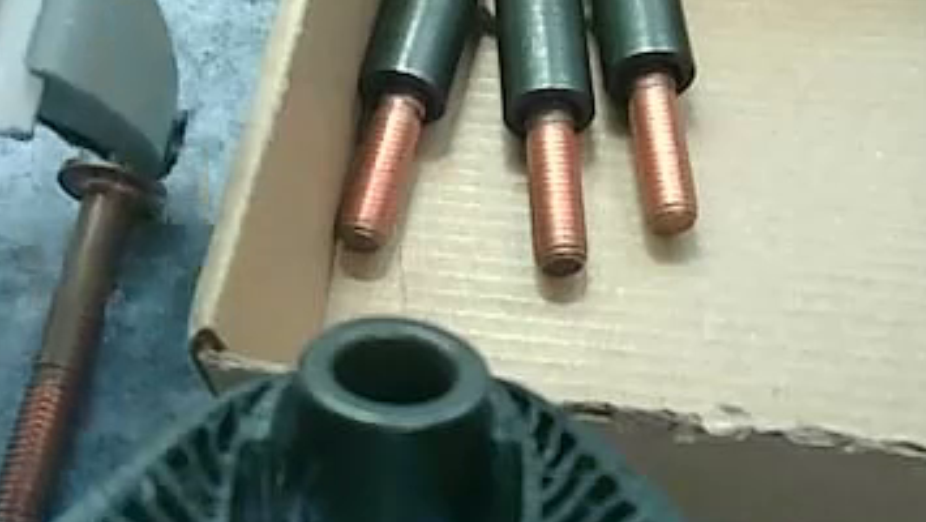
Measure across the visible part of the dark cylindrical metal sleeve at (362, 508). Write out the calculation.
Actual span ≈ 1.9 cm
Endpoints: (296, 507), (479, 510)
Apparent span = sqrt((479 - 296)^2 + (510 - 507)^2) = 183 px
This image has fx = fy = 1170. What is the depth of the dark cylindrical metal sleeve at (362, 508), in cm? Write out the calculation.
Distance from the camera = focal length * actual span / apparent span = 1170 * 1.9 / 183 = 12.1 cm
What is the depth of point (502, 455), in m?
0.119
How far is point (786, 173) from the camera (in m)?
0.228
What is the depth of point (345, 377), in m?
0.127
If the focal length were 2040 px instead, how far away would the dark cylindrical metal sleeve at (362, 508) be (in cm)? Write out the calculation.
Distance from the camera = focal length * actual span / apparent span = 2040 * 1.9 / 183 = 21.2 cm
